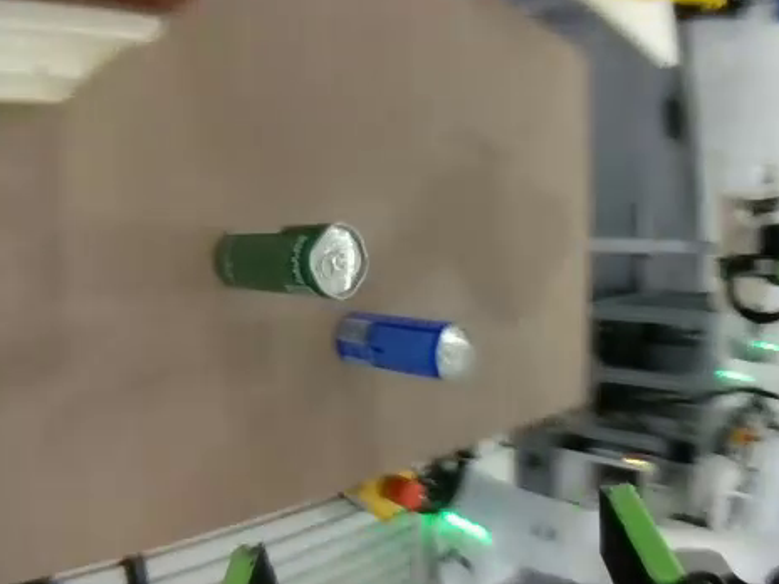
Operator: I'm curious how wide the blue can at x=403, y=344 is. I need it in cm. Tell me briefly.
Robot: Probably around 5.1 cm.
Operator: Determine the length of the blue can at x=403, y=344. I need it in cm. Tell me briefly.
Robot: I'd say 14.2 cm.
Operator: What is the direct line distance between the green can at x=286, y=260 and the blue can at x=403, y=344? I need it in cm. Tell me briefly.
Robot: It comes to 16.5 cm.
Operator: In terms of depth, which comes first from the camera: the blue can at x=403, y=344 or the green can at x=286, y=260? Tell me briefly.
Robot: That's the green can.
